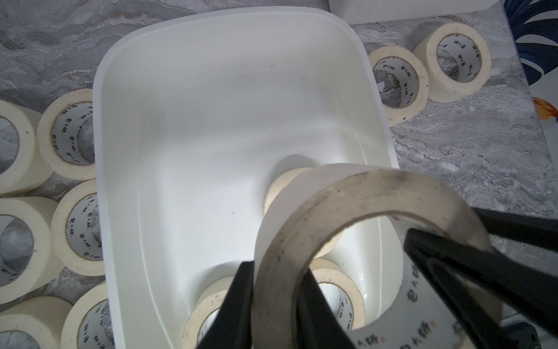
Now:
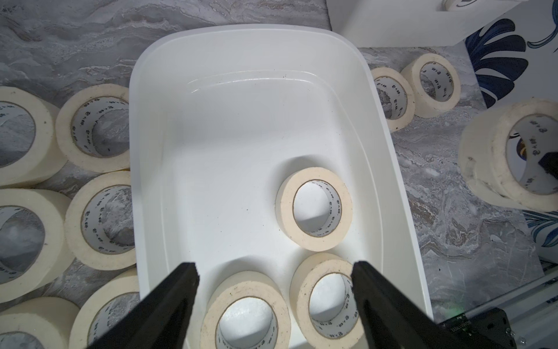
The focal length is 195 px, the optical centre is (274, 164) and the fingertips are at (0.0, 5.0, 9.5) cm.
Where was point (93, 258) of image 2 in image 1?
[78, 264]
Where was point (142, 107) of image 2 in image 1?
[108, 112]
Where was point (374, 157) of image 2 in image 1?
[372, 154]
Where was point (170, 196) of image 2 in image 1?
[151, 199]
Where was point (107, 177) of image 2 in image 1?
[88, 185]
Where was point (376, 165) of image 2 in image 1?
[374, 163]
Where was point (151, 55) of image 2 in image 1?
[115, 54]
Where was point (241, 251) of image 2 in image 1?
[227, 255]
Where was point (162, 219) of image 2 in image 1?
[139, 225]
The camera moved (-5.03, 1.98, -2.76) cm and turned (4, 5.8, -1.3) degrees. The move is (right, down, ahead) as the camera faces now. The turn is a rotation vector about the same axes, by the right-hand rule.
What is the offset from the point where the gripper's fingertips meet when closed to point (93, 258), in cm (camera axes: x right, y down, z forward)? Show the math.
In image 1: (78, 264)
Lens distortion: small
With the camera's turn undone = (78, 264) rotated by (-4, -5.8, 1.3) degrees = (21, 290)
Parallax in x = 21 - 93 = -72 px
Pixels from centre = 21 - 274 = -253 px
Depth = (focal length · move right - pixels from centre · move ahead) / parallax = (195 · (-5.03) - (-253) · (-2.76)) / (-72) = (-980.85 - 698.28) / (-72) = -1679.13 / (-72) = 23.3 cm
Right of the camera ≈ -21.7 cm
Down from the camera ≈ 10.6 cm
Offset = (right, down, depth) - fingertips = (-21.7, 10.6, 23.3) - (0.0, 5.0, 9.5) = (-21.7, 5.6, 13.8) cm
Between the fingers? no
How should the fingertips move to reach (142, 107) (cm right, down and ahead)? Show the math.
In image 1: (108, 112)
Lens distortion: small
With the camera's turn undone = (108, 112) rotated by (-4, -5.8, 1.3) degrees = (75, 118)
Parallax in x = 75 - 142 = -67 px
Pixels from centre = 75 - 274 = -199 px
Depth = (focal length · move right - pixels from centre · move ahead) / parallax = (195 · (-5.03) - (-199) · (-2.76)) / (-67) = (-980.85 - 549.24) / (-67) = -1530.09 / (-67) = 22.8 cm
Right of the camera ≈ -15.5 cm
Down from the camera ≈ -6.2 cm
Offset = (right, down, depth) - fingertips = (-15.5, -6.2, 22.8) - (0.0, 5.0, 9.5) = (-15.5, -11.2, 13.3) cm
Between the fingers? no
